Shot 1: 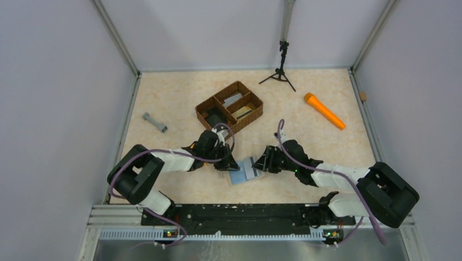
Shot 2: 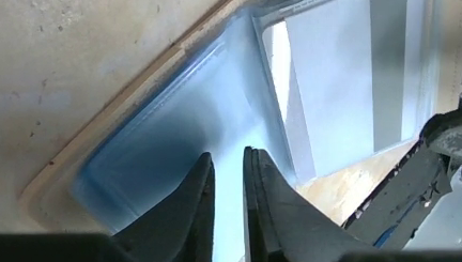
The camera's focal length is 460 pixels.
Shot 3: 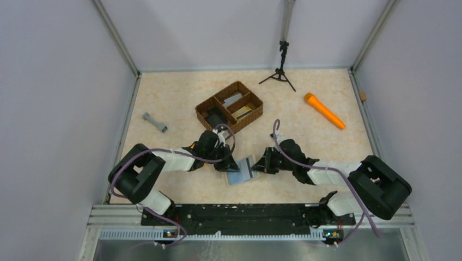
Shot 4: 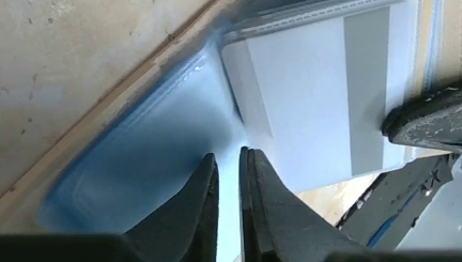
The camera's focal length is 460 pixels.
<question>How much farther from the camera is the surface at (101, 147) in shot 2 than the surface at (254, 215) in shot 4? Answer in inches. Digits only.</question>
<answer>0.9</answer>
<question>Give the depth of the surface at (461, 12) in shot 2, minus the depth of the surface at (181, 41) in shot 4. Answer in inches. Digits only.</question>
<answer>1.3</answer>
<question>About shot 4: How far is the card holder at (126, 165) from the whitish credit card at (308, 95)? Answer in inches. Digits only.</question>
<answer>2.5</answer>
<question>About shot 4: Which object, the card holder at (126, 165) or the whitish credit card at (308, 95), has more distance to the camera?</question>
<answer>whitish credit card</answer>
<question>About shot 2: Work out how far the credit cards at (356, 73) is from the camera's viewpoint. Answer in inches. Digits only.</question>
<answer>6.5</answer>
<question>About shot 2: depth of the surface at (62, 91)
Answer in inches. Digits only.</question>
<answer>4.3</answer>
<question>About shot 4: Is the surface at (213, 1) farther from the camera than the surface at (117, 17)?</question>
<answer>Yes</answer>
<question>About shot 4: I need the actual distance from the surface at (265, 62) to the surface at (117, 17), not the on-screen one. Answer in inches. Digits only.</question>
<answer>2.0</answer>
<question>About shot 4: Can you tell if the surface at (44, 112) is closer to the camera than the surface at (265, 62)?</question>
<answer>Yes</answer>
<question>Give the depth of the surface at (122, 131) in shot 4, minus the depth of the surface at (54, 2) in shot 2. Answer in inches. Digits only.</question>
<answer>1.1</answer>
